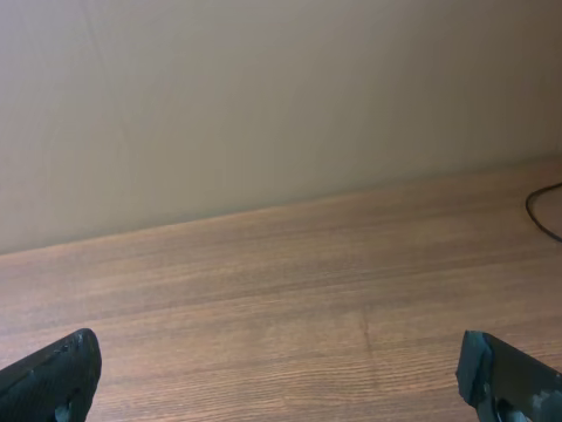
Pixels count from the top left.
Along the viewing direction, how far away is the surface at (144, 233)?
63 cm.
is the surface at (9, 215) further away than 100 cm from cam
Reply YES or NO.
NO.
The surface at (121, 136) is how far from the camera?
60 cm.
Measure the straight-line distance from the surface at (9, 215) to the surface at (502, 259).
74 cm.
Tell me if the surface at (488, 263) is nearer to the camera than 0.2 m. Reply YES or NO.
NO.
